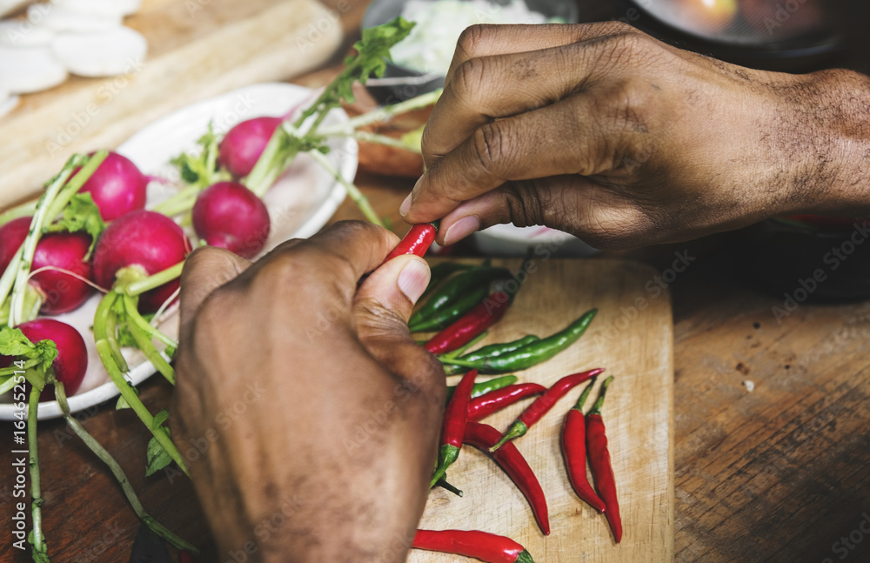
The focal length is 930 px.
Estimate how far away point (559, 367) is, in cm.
36.0
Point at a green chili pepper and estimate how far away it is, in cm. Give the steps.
Pixel: (530, 349)
Edge pixels: (445, 363), (596, 312)
Span in pixels = √((596 − 445)² + (363 − 312)²) = 159 px
Real span ≈ 6.2 cm
Distance from the camera = focal length × real span / span in pixels = 930 × 6.2 / 159 = 36.3 cm
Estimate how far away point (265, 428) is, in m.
0.24
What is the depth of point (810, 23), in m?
0.41
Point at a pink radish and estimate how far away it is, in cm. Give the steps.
Pixel: (141, 252)
Edge pixels: (94, 256), (190, 248)
Span in pixels = √((190 − 94)² + (256 − 248)²) = 96 px
Real span ≈ 3.9 cm
Distance from the camera = focal length × real span / span in pixels = 930 × 3.9 / 96 = 37.8 cm
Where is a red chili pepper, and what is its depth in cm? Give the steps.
Pixel: (602, 464)
Edge pixels: (604, 380), (616, 542)
Span in pixels = √((616 − 604)² + (542 − 380)²) = 162 px
Real span ≈ 5.7 cm
Distance from the camera = focal length × real span / span in pixels = 930 × 5.7 / 162 = 32.7 cm
